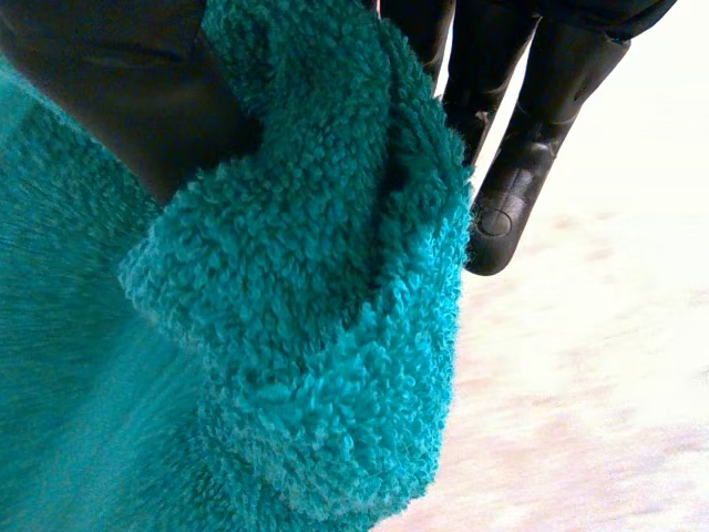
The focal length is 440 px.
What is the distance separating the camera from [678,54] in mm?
522

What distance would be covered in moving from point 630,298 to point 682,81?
0.276 meters

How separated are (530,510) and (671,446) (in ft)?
0.563

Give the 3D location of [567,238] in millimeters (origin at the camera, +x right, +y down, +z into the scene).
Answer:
(239, -26, 479)

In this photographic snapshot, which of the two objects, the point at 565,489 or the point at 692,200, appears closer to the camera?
the point at 565,489

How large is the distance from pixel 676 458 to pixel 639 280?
0.619 ft

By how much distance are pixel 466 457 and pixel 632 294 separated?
25.6cm

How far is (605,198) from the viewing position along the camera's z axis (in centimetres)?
49.1

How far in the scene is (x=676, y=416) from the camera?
46.3cm

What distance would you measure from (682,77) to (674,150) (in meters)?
0.093

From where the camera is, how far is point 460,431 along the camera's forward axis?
43.6 centimetres

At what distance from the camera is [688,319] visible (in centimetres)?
48.2

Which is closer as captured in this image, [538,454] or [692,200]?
[538,454]

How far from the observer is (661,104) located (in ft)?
1.687

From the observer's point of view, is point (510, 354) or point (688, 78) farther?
point (688, 78)

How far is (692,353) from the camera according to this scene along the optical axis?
476 mm

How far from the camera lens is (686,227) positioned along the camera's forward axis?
19.68 inches

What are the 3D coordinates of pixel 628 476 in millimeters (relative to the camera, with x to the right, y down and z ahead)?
(287, 221, 447)

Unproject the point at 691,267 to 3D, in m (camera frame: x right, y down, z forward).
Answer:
(0.389, 0.006, 0.492)

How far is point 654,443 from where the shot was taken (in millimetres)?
455

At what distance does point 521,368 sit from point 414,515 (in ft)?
0.591
